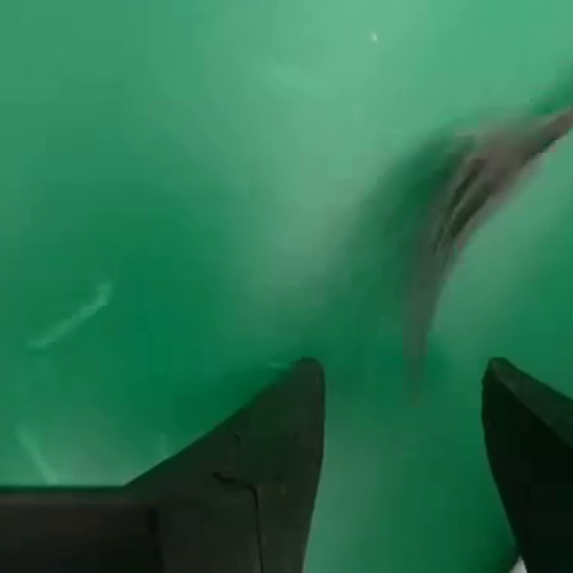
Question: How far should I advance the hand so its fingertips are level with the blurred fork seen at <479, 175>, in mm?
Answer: 21 mm forward.

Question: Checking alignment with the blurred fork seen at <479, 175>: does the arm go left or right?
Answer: That's right.

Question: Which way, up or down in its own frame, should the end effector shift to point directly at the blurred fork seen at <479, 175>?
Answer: Shift up.

